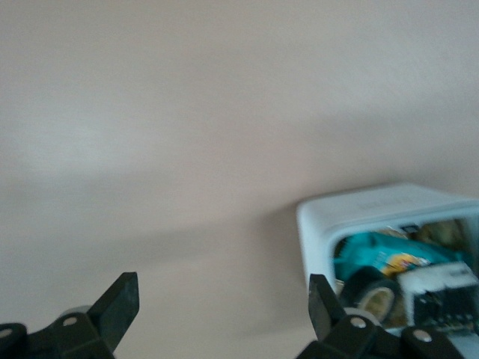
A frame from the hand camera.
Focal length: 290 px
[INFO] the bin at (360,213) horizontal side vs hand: Right.
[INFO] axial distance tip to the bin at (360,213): 89 mm.
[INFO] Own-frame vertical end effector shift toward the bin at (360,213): Up.
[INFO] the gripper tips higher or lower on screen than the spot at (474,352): Higher.
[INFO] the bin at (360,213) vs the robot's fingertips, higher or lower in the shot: Higher.
